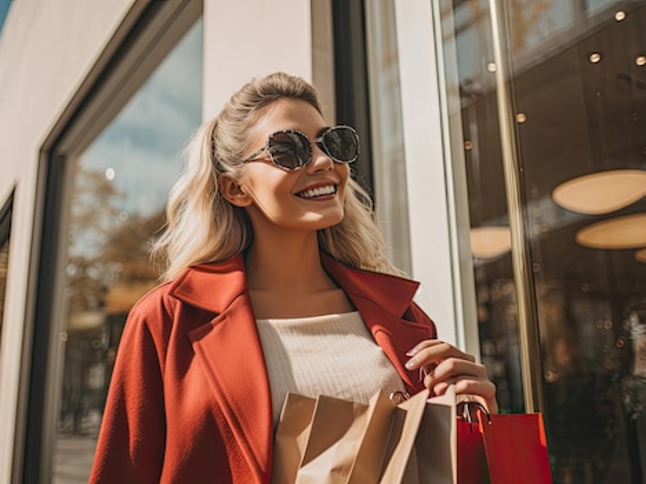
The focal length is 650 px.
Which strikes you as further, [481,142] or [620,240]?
[481,142]

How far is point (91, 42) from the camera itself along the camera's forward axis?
4.78m

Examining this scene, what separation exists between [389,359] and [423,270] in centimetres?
69

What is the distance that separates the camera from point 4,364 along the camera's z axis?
609 cm

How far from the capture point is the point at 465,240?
1.93 meters

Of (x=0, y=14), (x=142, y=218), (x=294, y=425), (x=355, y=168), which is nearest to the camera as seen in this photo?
(x=294, y=425)

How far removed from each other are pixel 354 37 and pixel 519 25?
0.75m

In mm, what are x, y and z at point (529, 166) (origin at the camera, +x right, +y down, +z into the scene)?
(558, -205, 1752)

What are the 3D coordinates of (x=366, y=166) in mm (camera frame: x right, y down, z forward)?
(156, -273, 2325)

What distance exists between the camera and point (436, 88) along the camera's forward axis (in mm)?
2070

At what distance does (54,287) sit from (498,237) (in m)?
5.02

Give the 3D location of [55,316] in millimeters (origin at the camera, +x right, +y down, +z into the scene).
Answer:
(-2391, 667, 5783)

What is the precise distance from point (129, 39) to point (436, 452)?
401 centimetres

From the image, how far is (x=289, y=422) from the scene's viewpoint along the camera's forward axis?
1.20 m

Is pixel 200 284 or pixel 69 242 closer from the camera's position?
pixel 200 284

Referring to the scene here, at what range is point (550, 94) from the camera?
171cm

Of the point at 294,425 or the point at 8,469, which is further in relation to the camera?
the point at 8,469

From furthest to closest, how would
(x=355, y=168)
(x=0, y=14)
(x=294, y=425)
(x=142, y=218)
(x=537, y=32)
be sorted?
(x=0, y=14), (x=142, y=218), (x=355, y=168), (x=537, y=32), (x=294, y=425)

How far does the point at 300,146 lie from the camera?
1464 mm

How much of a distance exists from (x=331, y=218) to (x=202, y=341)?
39 centimetres

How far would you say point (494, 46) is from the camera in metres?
1.91

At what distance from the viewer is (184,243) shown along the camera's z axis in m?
1.62

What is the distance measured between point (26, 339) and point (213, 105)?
3806mm
